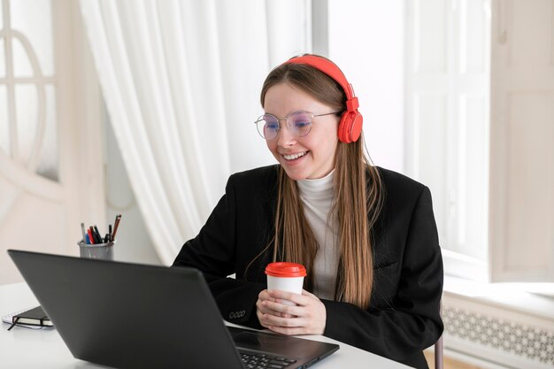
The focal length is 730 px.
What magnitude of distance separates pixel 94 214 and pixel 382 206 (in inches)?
75.7

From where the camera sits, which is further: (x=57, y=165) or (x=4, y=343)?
(x=57, y=165)

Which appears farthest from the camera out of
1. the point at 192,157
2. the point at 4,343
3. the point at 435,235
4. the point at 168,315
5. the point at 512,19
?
the point at 192,157

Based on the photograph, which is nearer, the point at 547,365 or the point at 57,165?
the point at 547,365

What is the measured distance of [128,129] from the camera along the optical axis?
10.3ft

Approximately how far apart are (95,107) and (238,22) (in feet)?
2.49

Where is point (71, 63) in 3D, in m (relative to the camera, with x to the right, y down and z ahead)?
(-0.92, -0.54, 3.29)

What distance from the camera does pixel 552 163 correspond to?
2664mm

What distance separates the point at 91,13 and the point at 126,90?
1.13 ft

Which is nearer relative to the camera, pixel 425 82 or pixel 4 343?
pixel 4 343

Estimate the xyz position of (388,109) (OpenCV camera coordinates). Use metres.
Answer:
(0.51, -0.34, 3.35)

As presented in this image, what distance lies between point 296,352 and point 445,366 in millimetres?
1902

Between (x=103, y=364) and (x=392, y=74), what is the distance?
2.36 meters

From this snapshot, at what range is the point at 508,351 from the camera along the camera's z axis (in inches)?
114

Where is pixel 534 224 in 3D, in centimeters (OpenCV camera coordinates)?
(96, 15, 273)

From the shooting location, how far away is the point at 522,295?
2.90 metres

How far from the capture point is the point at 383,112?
11.0 feet

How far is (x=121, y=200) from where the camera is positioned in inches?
136

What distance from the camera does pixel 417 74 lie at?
330 cm

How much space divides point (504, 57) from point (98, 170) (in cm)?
183

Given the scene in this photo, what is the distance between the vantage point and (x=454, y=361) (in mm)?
3098

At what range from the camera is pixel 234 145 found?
3.29 meters

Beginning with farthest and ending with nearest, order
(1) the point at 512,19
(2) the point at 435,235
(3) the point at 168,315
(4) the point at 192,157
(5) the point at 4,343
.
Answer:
(4) the point at 192,157
(1) the point at 512,19
(2) the point at 435,235
(5) the point at 4,343
(3) the point at 168,315
